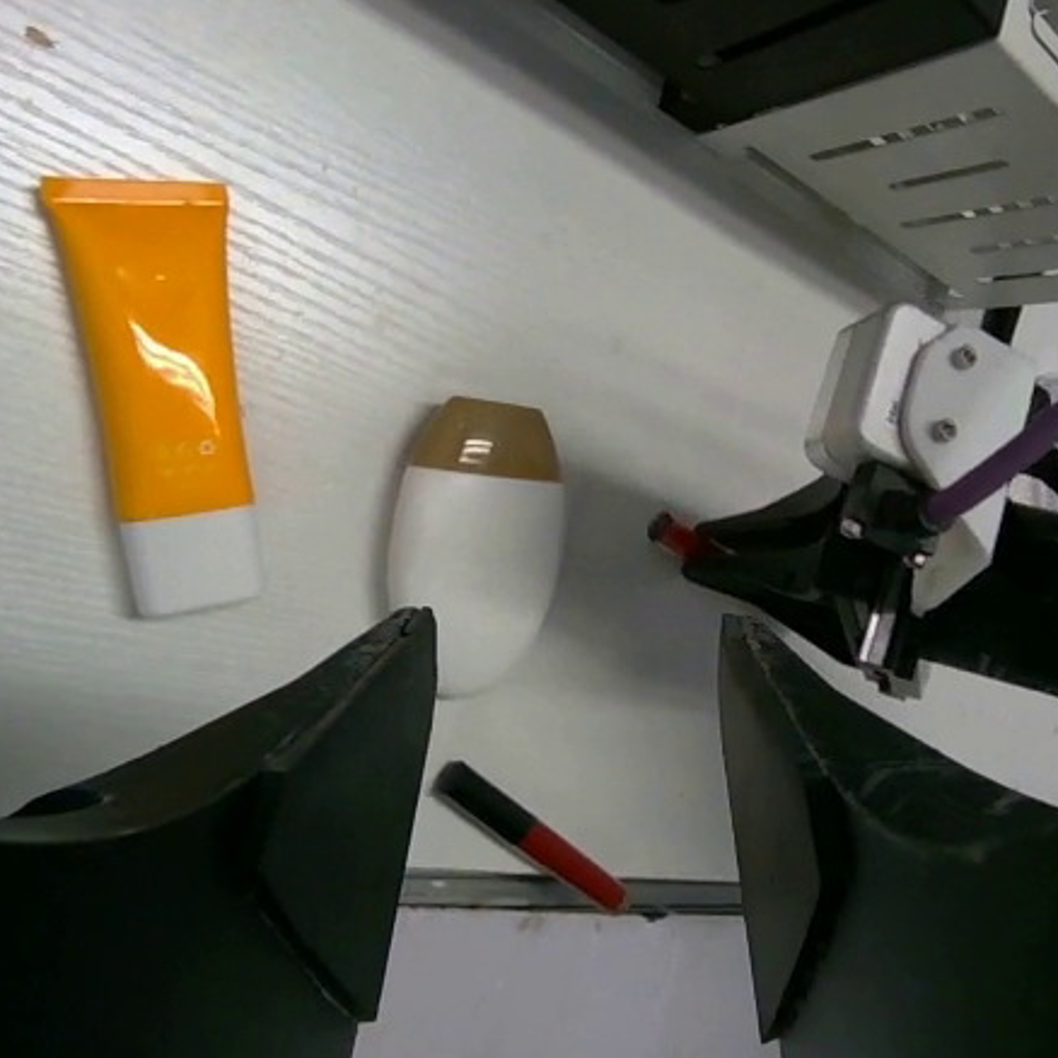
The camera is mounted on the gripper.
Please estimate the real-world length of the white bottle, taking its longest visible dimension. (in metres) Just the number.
0.099
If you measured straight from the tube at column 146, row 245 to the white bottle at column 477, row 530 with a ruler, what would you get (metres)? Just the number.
0.124
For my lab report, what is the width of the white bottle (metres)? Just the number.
0.058
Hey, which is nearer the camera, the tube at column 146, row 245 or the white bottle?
tube
